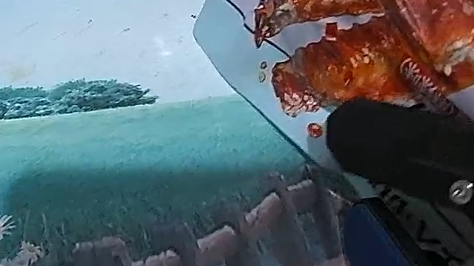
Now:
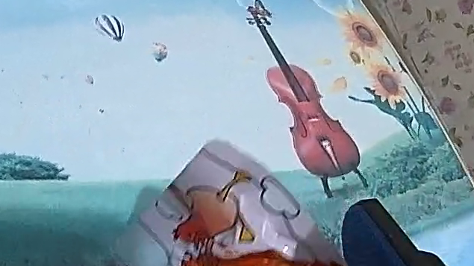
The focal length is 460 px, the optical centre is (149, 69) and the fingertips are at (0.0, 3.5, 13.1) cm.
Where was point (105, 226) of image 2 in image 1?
[209, 157]
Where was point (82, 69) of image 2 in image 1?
out of view
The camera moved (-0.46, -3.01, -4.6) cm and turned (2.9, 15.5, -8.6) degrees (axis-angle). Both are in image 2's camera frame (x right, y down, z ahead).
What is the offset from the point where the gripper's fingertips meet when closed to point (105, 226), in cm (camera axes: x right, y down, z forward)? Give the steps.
Same point in image 1: (209, 157)
Lens distortion: too large to triangulate
Depth ~ 17.1 cm
Right of the camera ~ -1.7 cm
Down from the camera ~ 6.1 cm
From the fingertips = (right, down, depth) - fingertips = (-1.7, 6.1, 17.1) - (0.0, 3.5, 13.1) = (-1.7, 2.6, 4.0) cm
If I closed now, would that point be between the fingertips? no
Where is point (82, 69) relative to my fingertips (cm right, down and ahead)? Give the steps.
Same point in image 1: out of view, so can't triangulate
Depth ~ 21.9 cm
Right of the camera = (x - centre x) * depth / focal length = (82 - 149) * 21.9 / 460 = -3.2 cm
Down from the camera = (y - centre y) * depth / focal length = (69 - 69) * 21.9 / 460 = 0.0 cm
From the fingertips = (right, down, depth) - fingertips = (-3.2, 0.0, 21.9) - (0.0, 3.5, 13.1) = (-3.2, -3.5, 8.8) cm
If I closed now, would that point be between the fingertips? no
